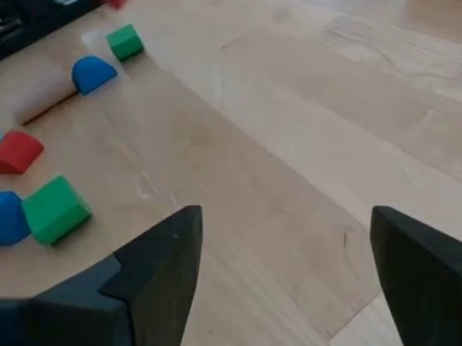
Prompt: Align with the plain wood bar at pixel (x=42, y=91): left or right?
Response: Left, no doubt.

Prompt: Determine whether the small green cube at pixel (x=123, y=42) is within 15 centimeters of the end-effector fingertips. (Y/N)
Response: N

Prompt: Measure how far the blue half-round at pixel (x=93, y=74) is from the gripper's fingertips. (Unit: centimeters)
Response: 31.6 centimeters in a straight line.

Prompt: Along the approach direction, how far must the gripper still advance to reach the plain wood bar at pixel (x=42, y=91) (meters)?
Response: Around 0.258 meters forward.

